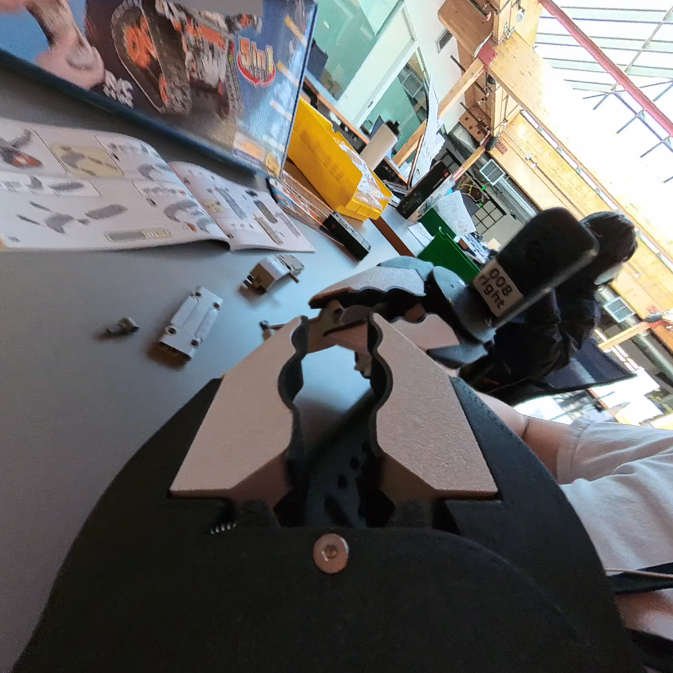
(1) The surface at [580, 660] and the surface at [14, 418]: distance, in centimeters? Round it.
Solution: 20
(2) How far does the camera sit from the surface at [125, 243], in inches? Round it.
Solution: 9
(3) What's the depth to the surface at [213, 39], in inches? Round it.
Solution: 13
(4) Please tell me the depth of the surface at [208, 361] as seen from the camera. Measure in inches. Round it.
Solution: 9
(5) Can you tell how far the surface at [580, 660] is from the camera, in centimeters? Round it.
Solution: 4
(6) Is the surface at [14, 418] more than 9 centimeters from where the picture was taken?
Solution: yes
